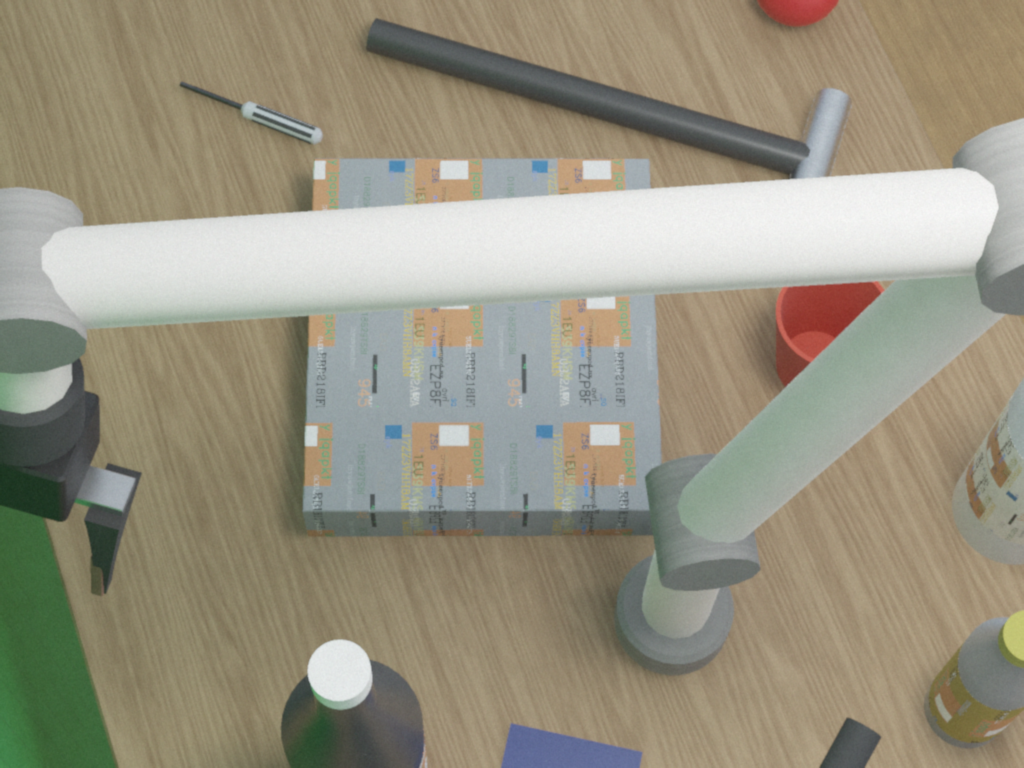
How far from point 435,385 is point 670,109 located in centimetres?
27.5

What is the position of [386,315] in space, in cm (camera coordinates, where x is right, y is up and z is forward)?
(-8.2, 4.5, 133.1)

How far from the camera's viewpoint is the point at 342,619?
1.302 m

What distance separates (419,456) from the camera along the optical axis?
4.242 feet

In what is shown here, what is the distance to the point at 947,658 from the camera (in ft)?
4.263

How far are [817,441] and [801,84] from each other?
548 millimetres

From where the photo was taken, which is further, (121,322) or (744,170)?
(744,170)

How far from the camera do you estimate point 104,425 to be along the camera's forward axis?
1351mm

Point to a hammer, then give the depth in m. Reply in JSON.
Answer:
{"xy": [626, 103], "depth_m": 1.426}

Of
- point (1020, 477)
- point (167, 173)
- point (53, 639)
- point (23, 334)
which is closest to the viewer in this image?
point (23, 334)

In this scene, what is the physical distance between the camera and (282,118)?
4.694 feet

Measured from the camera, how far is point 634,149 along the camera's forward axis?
1441 mm

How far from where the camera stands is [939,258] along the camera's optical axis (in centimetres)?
80.8

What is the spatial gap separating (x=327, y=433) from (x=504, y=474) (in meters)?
0.116

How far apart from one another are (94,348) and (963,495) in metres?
0.583

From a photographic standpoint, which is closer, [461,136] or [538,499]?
[538,499]

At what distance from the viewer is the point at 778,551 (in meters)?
1.325

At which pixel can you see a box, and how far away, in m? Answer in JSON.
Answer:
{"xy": [480, 385], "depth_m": 1.313}

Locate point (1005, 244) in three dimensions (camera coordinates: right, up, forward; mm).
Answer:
(192, 54, 794)
